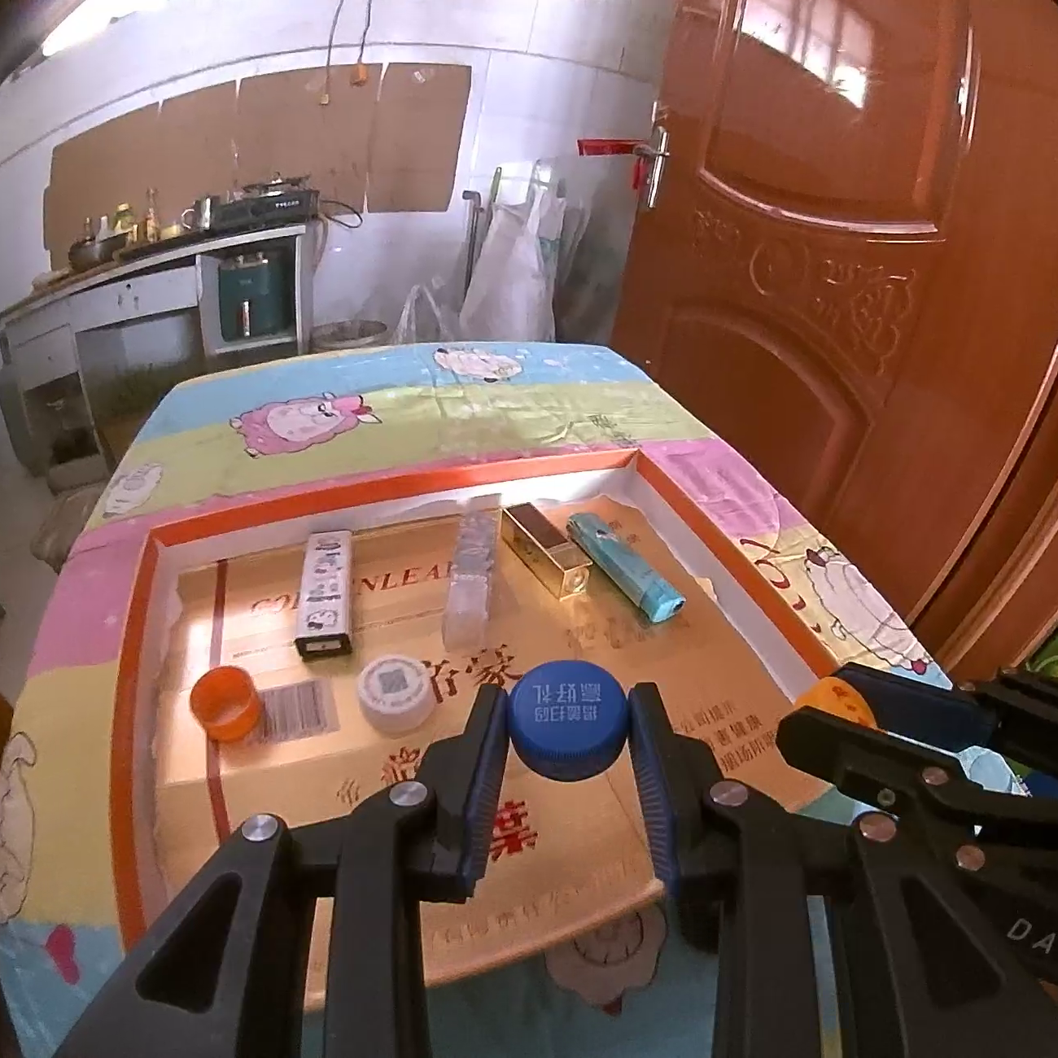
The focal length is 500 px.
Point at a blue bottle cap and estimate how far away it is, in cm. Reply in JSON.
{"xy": [570, 717], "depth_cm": 11.1}
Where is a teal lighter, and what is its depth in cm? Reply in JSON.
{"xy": [625, 574], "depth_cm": 25.1}
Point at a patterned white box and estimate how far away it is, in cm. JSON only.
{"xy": [325, 595], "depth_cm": 20.6}
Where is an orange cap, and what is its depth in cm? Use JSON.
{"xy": [226, 702], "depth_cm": 15.7}
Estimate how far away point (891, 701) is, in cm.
13.1
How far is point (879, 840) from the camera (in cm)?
6.0
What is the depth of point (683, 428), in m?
0.438
